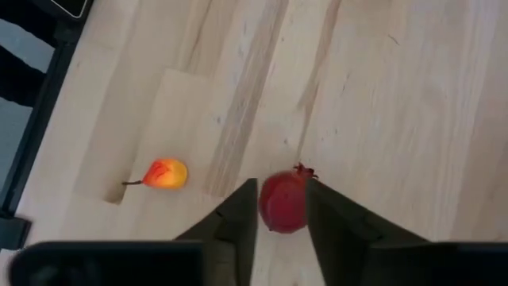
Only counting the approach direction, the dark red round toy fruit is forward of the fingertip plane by 61 mm.
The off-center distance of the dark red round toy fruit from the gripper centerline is 10 mm right.
